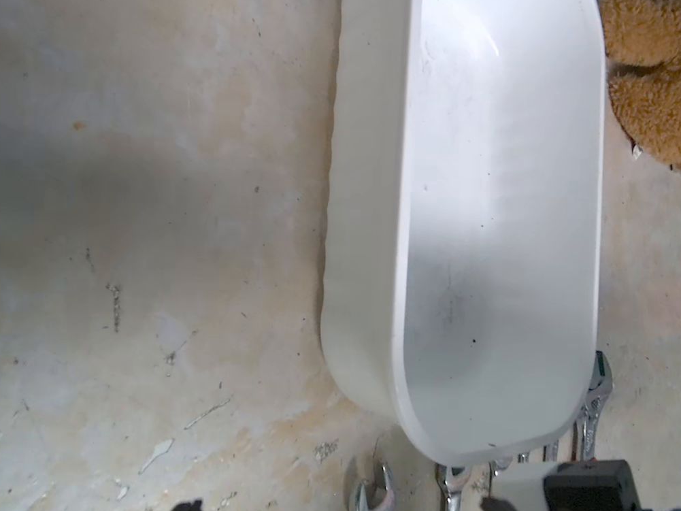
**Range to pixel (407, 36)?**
164mm

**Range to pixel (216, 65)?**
191mm

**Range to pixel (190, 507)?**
91mm

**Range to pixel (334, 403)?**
223mm

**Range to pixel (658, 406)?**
497mm

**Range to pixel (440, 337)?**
263mm

